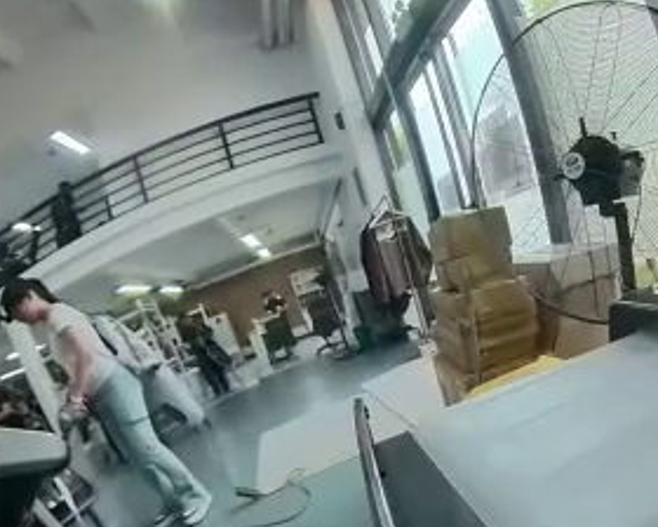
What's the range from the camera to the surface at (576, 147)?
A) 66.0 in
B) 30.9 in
B)
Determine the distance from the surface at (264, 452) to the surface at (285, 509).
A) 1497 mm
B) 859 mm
B)
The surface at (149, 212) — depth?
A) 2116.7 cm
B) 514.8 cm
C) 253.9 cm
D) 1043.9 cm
B)
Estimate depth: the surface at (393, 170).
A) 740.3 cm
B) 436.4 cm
B)
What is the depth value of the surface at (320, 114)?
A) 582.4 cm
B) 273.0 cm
A)
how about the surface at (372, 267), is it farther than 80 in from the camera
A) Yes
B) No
A)
